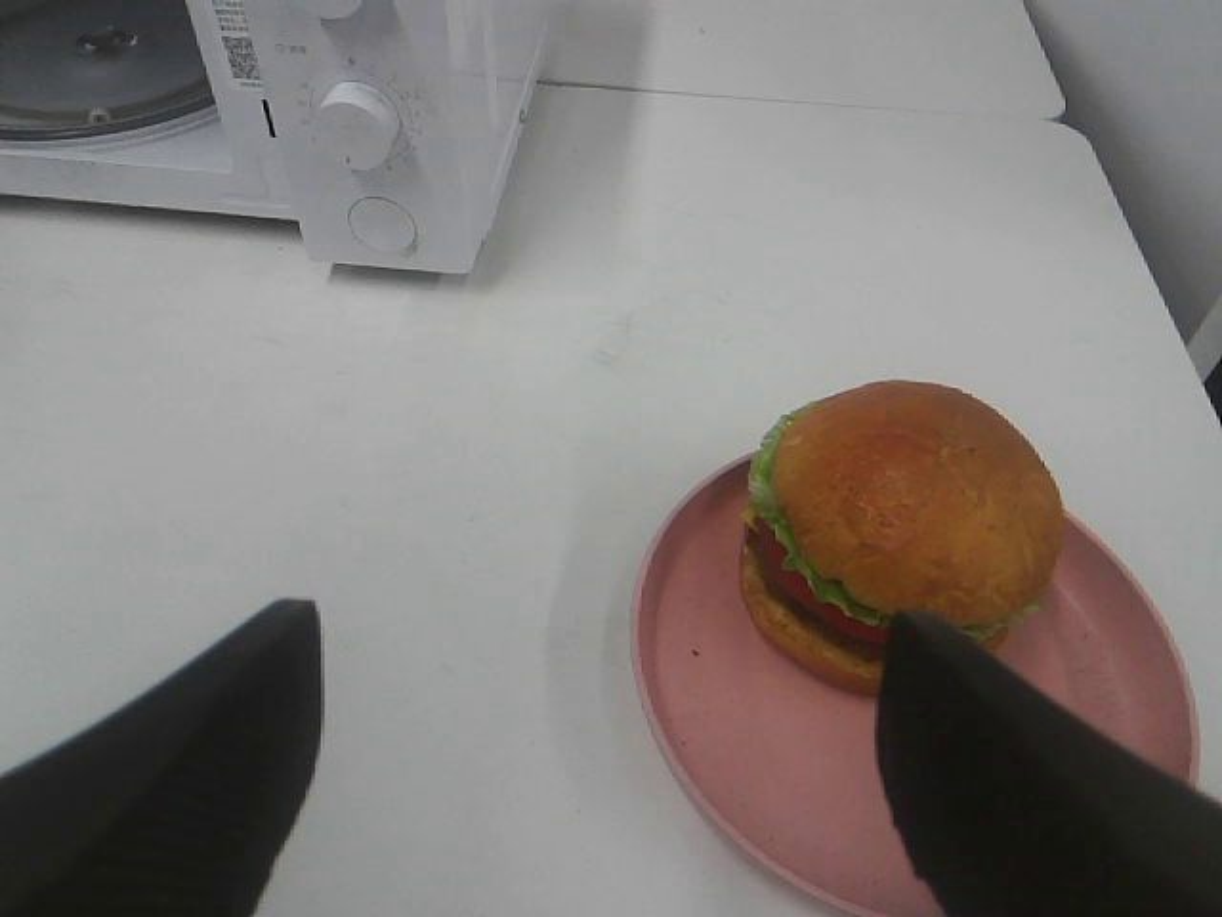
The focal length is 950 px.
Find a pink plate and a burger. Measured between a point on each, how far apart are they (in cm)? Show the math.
Pink plate: pixel (764, 767), depth ≈ 35.0 cm
Burger: pixel (902, 526), depth ≈ 32.0 cm
Difference across the image ≈ 10.0 cm
Depth difference = 35.0 - 32.0 = 3.0 cm
Distance = sqrt(difference across the image^2 + depth difference^2) = sqrt(10.0^2 + 3.0^2) = 10.4 cm
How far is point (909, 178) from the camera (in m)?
0.619
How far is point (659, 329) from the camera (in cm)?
52.0
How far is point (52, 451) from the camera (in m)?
0.456
